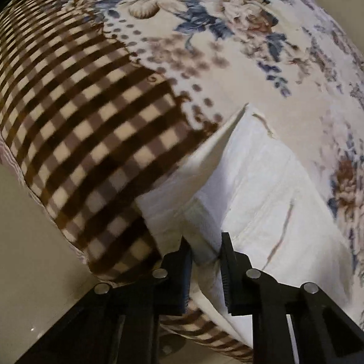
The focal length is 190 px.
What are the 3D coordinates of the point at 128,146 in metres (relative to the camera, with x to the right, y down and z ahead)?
(-0.049, -0.031, 0.162)

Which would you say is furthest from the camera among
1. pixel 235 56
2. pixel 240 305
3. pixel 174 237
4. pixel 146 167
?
pixel 235 56

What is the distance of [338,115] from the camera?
0.301 metres

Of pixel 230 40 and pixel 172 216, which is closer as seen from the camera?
pixel 172 216

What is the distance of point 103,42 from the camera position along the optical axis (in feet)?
0.532

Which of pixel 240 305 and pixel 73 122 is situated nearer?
pixel 240 305

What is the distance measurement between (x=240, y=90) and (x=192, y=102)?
71 millimetres

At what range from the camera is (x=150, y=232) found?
162 mm

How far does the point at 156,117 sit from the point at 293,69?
284mm

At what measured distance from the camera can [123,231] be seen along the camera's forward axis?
0.155 meters

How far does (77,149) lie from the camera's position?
0.150 m

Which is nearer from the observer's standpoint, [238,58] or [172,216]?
[172,216]

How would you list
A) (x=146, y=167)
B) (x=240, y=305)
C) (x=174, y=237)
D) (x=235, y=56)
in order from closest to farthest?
(x=240, y=305), (x=174, y=237), (x=146, y=167), (x=235, y=56)

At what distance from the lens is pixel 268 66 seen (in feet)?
0.768

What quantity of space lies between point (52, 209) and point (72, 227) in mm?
24

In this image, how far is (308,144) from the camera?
0.797 ft

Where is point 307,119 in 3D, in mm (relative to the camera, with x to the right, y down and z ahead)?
(205, -107, 249)

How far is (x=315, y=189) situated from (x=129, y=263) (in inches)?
10.38

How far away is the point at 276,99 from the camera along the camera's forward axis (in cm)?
22.8

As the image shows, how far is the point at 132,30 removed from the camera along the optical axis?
0.173 m

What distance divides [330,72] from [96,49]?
538mm

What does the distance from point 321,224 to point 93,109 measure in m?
0.331

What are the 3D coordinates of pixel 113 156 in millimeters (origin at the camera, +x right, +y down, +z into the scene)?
(-61, -23, 158)
